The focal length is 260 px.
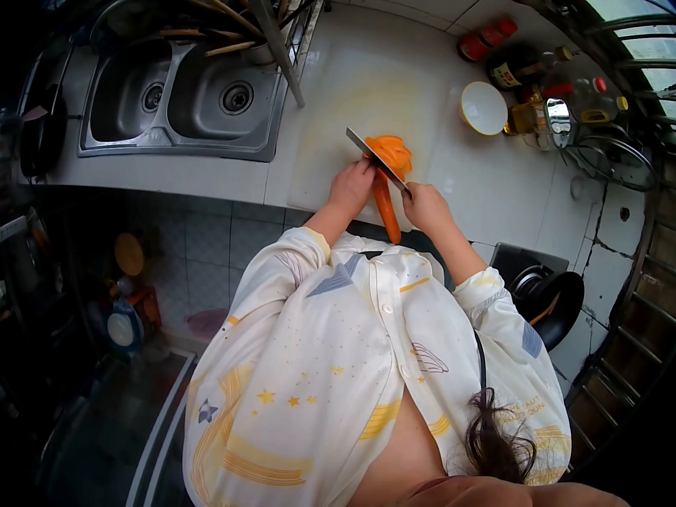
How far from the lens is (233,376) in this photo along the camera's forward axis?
18.7cm

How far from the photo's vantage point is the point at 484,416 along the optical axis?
0.548 feet

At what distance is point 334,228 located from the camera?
444mm

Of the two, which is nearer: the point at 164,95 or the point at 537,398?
the point at 537,398

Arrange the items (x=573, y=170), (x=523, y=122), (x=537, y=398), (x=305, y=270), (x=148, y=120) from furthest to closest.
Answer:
(x=148, y=120)
(x=573, y=170)
(x=523, y=122)
(x=305, y=270)
(x=537, y=398)

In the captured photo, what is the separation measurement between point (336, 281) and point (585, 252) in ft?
3.14

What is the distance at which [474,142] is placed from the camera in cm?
54.2

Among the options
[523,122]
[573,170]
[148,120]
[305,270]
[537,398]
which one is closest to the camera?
[537,398]

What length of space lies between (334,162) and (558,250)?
2.582 feet

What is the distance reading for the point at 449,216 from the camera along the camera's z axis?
405mm

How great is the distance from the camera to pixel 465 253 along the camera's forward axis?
1.256 feet

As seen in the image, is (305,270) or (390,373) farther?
(305,270)

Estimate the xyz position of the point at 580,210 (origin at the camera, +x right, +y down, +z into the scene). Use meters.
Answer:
(0.841, -0.152, 0.596)

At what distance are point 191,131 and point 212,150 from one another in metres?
0.19

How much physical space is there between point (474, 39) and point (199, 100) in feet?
2.44

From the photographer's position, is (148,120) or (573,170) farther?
(148,120)

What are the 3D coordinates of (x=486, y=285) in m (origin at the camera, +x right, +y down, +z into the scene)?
(0.229, 0.050, 0.355)

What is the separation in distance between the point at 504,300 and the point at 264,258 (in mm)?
371

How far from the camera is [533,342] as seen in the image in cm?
27.1

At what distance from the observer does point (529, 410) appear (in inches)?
6.81

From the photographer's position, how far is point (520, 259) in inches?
26.25

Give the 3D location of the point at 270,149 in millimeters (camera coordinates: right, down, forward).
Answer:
(-152, -230, 531)

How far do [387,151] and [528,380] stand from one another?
47.9cm
